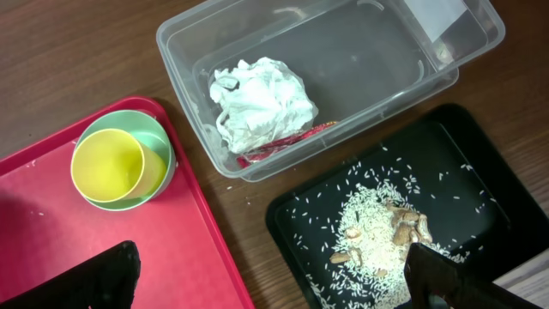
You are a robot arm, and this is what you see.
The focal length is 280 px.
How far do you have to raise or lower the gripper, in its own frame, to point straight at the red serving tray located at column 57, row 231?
16.8 centimeters down
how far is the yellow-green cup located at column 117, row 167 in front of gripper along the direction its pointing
Approximately 21.8 centimeters
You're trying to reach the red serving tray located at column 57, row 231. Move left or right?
Left
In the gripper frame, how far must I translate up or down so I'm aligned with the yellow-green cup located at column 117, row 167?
8.0 centimeters down
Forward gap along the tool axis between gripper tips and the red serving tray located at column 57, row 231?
Approximately 20.9 centimeters
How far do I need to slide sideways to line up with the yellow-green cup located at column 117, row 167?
18.4 centimeters to the left
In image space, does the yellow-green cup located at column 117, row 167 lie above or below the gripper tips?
Above
